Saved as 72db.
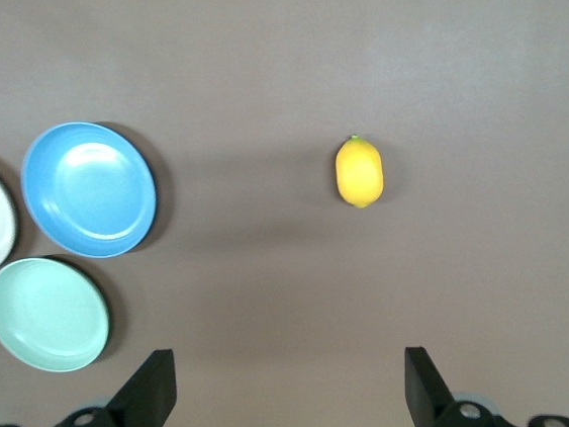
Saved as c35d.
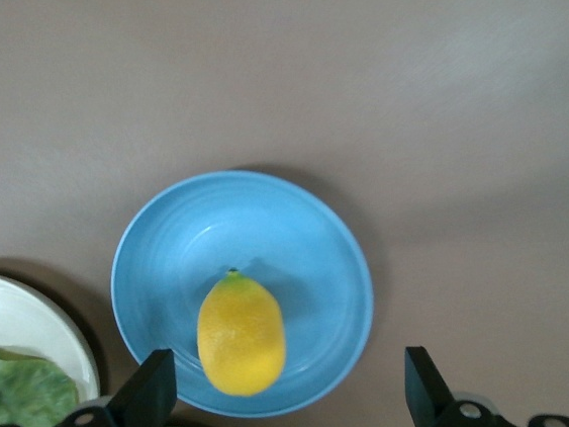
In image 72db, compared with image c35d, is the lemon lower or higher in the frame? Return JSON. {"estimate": "higher"}
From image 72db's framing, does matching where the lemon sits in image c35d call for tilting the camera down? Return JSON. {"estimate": "no"}
